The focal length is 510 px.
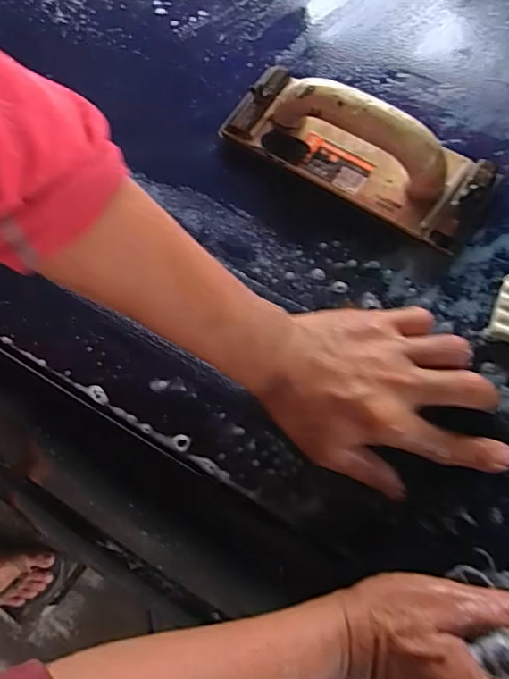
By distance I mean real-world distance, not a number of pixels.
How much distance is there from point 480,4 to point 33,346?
54.2 cm

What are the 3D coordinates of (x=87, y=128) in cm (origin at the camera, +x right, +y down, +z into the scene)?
(-9.4, -11.9, 26.8)

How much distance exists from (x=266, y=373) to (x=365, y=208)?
7.24 inches

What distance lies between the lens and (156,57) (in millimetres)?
506

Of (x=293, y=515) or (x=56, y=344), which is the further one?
(x=56, y=344)

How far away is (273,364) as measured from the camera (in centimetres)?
33.9

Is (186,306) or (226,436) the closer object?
(186,306)

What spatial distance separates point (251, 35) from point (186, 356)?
339 millimetres

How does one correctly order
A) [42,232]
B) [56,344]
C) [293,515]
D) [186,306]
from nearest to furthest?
[42,232], [186,306], [293,515], [56,344]

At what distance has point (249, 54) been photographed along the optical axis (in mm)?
498

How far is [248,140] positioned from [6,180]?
0.262 m

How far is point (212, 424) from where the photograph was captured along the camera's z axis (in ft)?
1.357

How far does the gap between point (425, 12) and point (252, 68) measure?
0.177 meters

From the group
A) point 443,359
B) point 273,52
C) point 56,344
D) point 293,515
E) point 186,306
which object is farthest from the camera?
point 273,52

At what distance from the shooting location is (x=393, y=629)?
32.8 centimetres

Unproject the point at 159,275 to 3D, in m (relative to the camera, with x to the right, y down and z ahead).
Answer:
(-0.059, -0.040, 0.303)

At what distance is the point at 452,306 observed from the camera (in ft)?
1.390

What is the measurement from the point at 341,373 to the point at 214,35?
15.28 inches

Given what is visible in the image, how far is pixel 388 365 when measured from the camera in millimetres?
348

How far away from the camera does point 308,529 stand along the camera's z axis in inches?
15.62

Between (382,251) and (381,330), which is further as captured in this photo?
(382,251)

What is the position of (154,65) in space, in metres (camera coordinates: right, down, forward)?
(-0.106, -0.287, 0.503)

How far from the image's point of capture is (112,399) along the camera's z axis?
426mm
